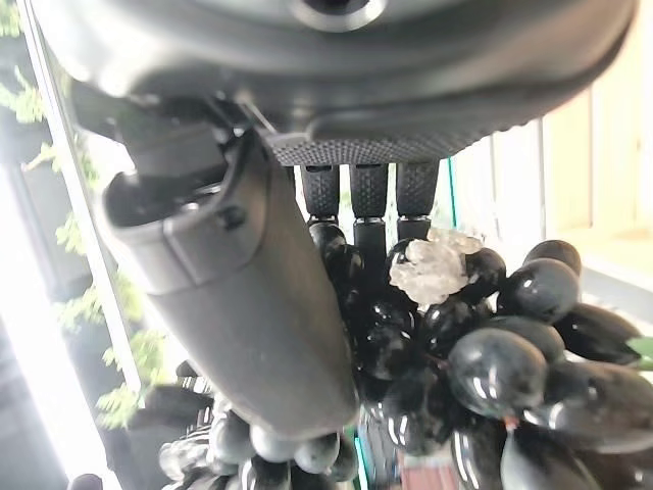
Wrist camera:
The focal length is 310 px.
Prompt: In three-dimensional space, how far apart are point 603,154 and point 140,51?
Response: 0.607 m

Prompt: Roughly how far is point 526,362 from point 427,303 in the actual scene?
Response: 0.031 m

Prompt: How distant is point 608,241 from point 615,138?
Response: 0.150 m

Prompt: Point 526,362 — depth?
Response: 0.070 m

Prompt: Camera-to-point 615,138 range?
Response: 0.437 m

